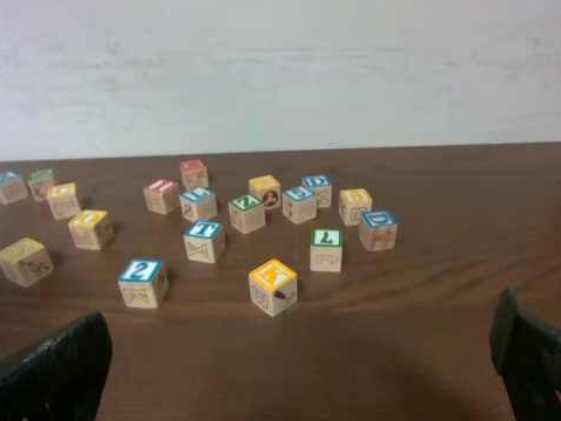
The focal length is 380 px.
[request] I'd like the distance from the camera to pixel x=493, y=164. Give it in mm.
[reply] About 543 mm.
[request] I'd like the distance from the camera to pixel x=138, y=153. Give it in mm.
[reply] About 617 mm.
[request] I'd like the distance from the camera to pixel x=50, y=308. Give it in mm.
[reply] About 340 mm.
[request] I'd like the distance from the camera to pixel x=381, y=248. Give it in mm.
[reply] About 386 mm.
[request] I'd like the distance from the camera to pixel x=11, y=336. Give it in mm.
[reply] About 315 mm.
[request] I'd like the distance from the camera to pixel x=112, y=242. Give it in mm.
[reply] About 418 mm.
